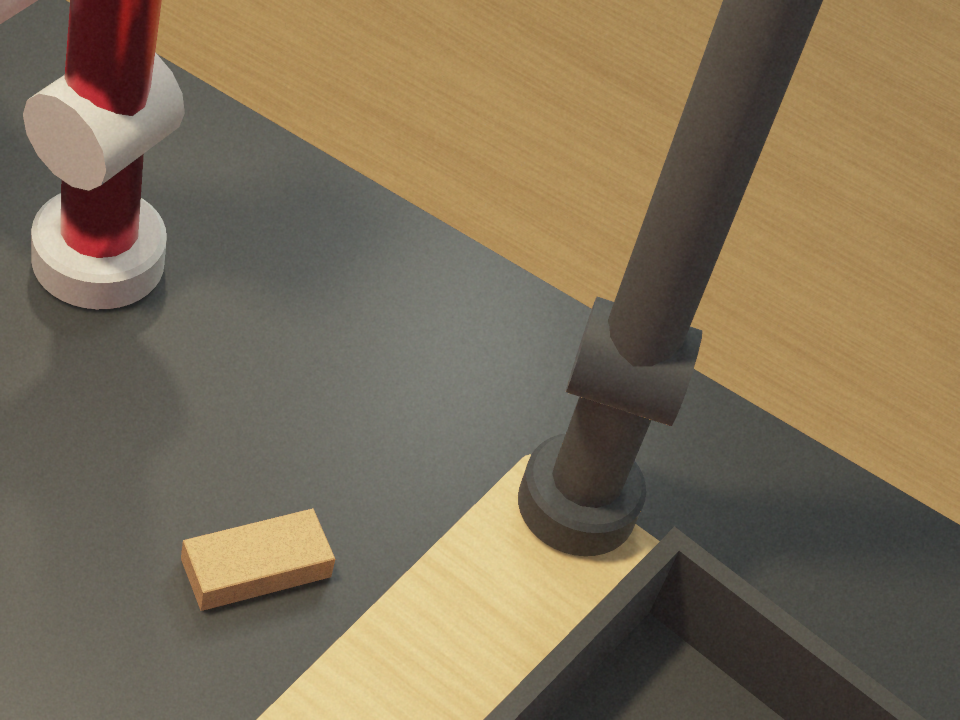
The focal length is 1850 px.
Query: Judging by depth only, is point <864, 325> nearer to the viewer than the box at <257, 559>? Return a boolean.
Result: false
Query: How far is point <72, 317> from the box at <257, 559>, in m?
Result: 0.24 m
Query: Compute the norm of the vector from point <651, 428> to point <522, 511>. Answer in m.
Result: 0.13 m
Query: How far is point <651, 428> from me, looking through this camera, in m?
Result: 1.28 m
